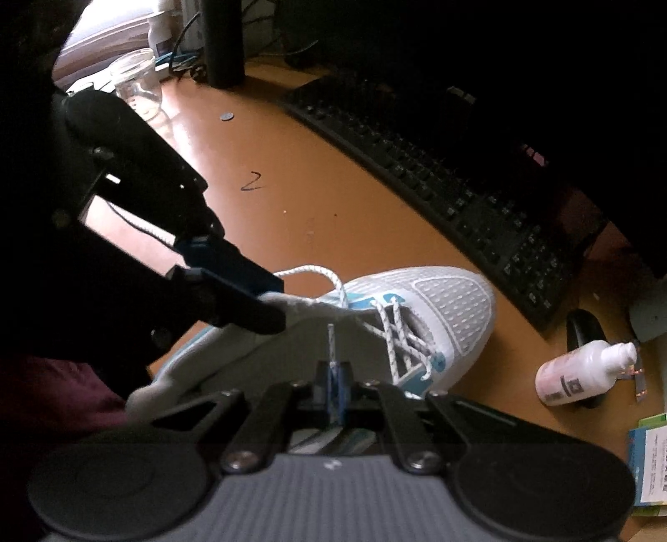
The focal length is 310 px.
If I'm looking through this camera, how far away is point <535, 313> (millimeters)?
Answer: 256 mm
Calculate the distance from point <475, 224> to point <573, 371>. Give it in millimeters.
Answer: 171 mm
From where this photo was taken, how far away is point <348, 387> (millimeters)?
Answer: 108 mm
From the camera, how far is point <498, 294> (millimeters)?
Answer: 277 mm
